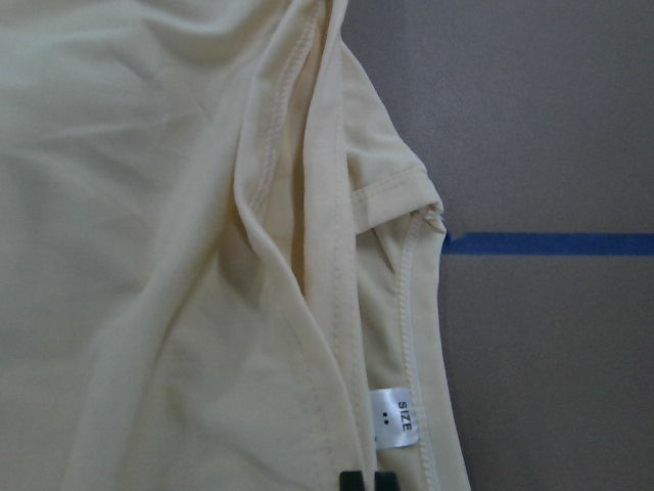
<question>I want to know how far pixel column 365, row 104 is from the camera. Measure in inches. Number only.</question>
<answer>8.4</answer>
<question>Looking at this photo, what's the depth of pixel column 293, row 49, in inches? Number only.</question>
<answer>8.2</answer>
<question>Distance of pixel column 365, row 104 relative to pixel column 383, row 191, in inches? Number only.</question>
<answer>1.8</answer>
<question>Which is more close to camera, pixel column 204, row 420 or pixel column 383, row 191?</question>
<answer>pixel column 204, row 420</answer>
